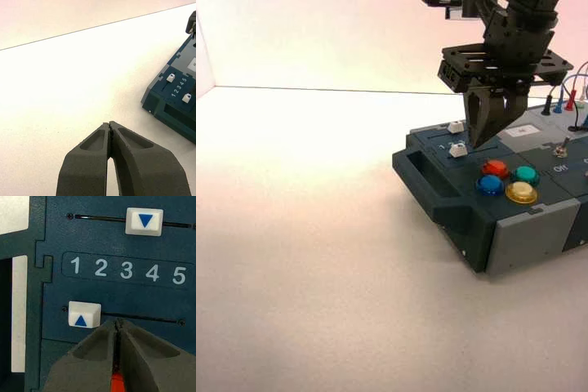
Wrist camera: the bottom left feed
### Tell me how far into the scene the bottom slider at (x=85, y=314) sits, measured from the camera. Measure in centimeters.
14.9 cm from the camera.

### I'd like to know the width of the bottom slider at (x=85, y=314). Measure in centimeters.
Something like 1.9 cm.

